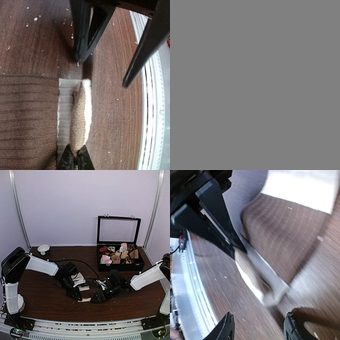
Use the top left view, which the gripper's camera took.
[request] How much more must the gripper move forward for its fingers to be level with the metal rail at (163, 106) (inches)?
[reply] 5.3 in
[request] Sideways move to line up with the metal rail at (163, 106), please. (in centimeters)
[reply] 21.5 cm right
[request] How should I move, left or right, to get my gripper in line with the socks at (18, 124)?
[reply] Left
